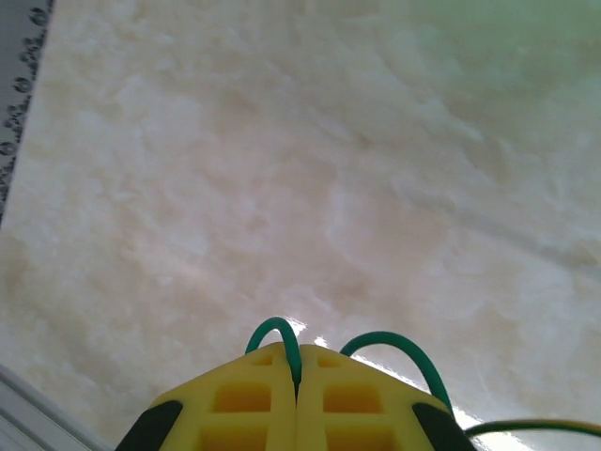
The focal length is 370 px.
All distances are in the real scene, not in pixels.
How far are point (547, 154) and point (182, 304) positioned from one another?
228 millimetres

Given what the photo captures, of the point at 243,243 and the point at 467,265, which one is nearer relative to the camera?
the point at 467,265

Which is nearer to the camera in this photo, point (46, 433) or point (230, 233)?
point (230, 233)

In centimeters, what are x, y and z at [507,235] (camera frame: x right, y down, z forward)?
(10.8, 0.3, 18.6)

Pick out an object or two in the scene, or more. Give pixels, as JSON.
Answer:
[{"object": "green cable", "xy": [387, 335]}]

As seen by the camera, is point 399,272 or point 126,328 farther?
point 126,328

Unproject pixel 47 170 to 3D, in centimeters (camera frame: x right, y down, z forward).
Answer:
(-18.5, -4.4, 27.4)

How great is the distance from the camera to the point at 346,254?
8.34 inches

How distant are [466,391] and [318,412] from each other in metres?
0.172

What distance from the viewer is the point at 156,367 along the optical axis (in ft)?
0.848

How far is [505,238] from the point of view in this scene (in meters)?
0.186

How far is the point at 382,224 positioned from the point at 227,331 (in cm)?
12.0

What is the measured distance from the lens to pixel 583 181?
17.4 centimetres

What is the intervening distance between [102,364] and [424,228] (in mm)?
247

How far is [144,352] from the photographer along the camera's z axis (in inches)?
10.26

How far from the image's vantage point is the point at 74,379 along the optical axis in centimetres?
28.3

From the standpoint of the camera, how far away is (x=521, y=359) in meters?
0.189

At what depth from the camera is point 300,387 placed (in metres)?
0.070
